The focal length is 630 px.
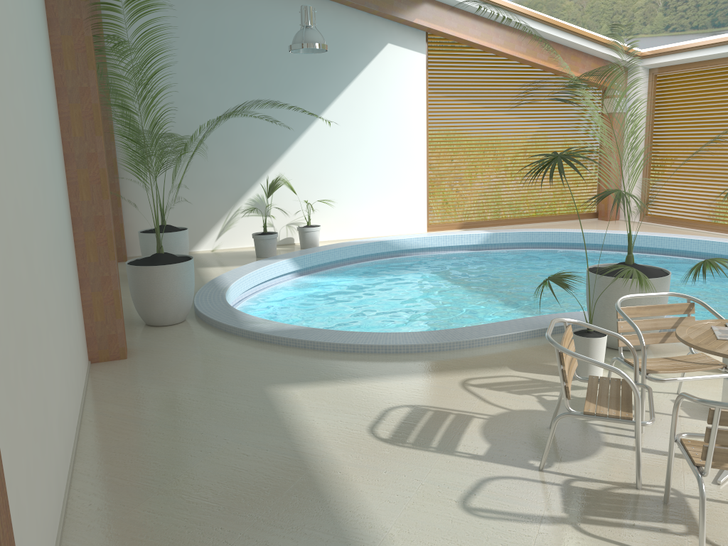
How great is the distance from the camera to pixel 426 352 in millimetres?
5341

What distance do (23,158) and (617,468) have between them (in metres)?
3.44

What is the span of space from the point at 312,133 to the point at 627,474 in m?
8.67

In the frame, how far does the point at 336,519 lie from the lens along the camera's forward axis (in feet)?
9.92

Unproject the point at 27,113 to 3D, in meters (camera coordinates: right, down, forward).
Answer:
(-1.77, -0.84, 3.32)

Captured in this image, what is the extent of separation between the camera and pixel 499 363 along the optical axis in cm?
505

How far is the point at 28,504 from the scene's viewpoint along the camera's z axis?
2364 millimetres

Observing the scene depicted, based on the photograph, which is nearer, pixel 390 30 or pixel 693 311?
pixel 693 311

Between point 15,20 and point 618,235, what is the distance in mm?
9935

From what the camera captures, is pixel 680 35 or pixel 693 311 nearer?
pixel 693 311

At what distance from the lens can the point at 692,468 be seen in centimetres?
273

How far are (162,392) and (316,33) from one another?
519 centimetres

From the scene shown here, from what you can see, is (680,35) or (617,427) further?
(680,35)

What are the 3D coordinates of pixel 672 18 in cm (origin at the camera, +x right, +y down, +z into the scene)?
(804, -663, 1645)

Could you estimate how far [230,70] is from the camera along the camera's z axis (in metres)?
10.3

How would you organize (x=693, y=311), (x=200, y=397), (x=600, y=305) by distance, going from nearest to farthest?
(x=693, y=311) → (x=200, y=397) → (x=600, y=305)

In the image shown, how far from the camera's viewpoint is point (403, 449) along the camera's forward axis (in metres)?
3.69

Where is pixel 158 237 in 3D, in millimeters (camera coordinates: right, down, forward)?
(-2069, -354, 6337)

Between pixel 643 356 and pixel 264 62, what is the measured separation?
8.48 m

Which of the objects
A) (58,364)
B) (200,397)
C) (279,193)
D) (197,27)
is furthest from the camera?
(279,193)

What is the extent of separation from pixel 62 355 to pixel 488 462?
100 inches

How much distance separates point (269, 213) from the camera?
431 inches

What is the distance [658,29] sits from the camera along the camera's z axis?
16608mm
